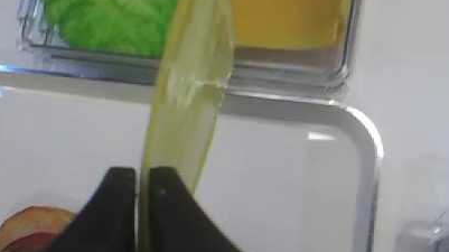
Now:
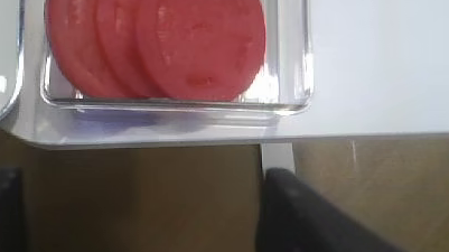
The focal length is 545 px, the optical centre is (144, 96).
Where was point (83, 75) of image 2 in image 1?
out of view
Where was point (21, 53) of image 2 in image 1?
out of view
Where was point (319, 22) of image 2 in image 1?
out of view
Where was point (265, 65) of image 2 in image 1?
out of view
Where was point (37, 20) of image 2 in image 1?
out of view
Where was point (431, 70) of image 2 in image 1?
out of view
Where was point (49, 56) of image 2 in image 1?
out of view
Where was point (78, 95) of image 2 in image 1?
out of view
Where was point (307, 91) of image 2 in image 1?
out of view
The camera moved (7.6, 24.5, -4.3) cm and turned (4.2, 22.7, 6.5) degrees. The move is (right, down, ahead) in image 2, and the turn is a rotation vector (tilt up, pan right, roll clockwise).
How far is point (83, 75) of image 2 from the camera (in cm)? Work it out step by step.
In image 1: out of view, so can't triangulate
Depth ≈ 27.3 cm
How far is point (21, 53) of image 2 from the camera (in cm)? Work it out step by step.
In image 1: out of view, so can't triangulate
Depth ≈ 31.1 cm
